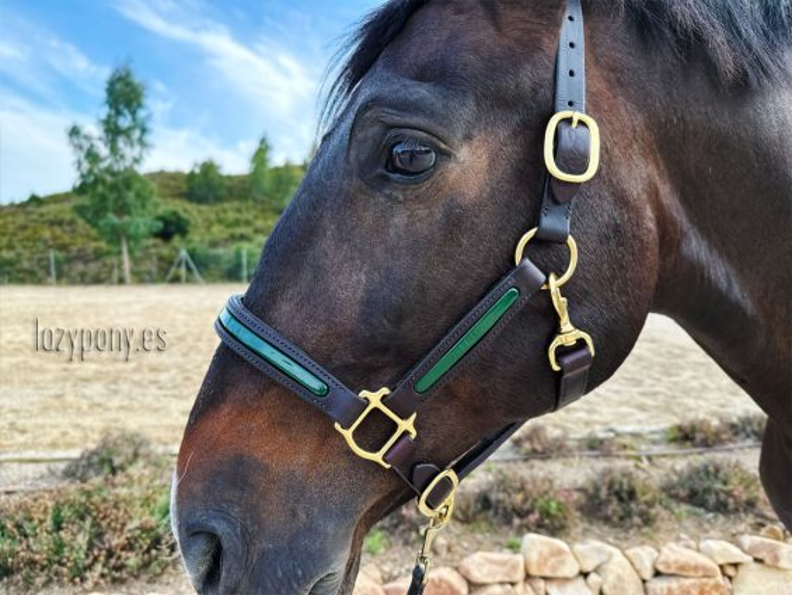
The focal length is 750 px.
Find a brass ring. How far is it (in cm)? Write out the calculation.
Location: (571, 256)
Opposite edges: (517, 243), (576, 267)
Size in pixels = sqrt((576 - 517)**2 + (267 - 243)**2) = 64 px
Actual size ~ 5.1 cm
Depth = focal length * actual size / size in pixels = 750 * 5.1 / 64 = 59.8 cm
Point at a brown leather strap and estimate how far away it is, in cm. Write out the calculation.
Location: (408, 383)
Opposite edges: (393, 410), (536, 267)
Size in pixels = sqrt((536 - 393)**2 + (410 - 267)**2) = 202 px
Actual size ~ 16.4 cm
Depth = focal length * actual size / size in pixels = 750 * 16.4 / 202 = 60.9 cm
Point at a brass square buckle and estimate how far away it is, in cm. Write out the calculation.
Location: (390, 414)
Opposite edges: (360, 458), (390, 392)
Size in pixels = sqrt((390 - 360)**2 + (458 - 392)**2) = 72 px
Actual size ~ 5.9 cm
Depth = focal length * actual size / size in pixels = 750 * 5.9 / 72 = 61.5 cm
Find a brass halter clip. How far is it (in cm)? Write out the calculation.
Location: (564, 326)
Opposite edges: (554, 272), (560, 371)
Size in pixels = sqrt((560 - 554)**2 + (371 - 272)**2) = 99 px
Actual size ~ 8.1 cm
Depth = focal length * actual size / size in pixels = 750 * 8.1 / 99 = 61.4 cm
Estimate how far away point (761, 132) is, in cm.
67.1
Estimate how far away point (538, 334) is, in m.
0.62
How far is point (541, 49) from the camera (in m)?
0.62
